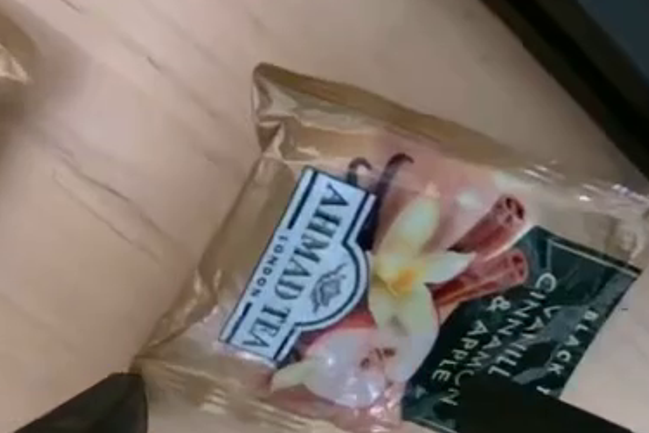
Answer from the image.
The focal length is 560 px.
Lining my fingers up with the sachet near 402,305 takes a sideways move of 1.3cm to the right.
